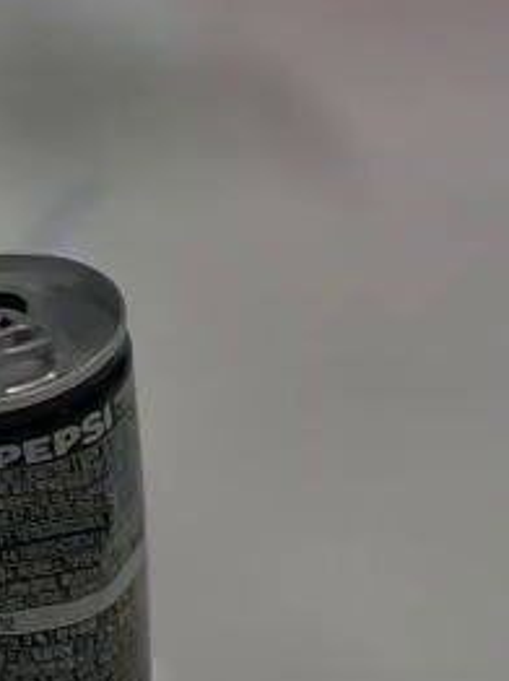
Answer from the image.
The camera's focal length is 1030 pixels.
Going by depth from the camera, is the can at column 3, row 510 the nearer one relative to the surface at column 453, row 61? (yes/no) Yes.
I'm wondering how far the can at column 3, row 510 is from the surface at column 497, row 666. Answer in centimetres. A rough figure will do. approx 13 cm
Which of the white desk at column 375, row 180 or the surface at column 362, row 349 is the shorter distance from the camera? The surface at column 362, row 349 is closest.
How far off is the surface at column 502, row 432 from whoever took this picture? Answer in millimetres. Its depth is about 321 mm.
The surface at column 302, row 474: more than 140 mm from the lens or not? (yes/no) Yes.
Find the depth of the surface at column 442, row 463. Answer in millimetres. 306 mm from the camera.
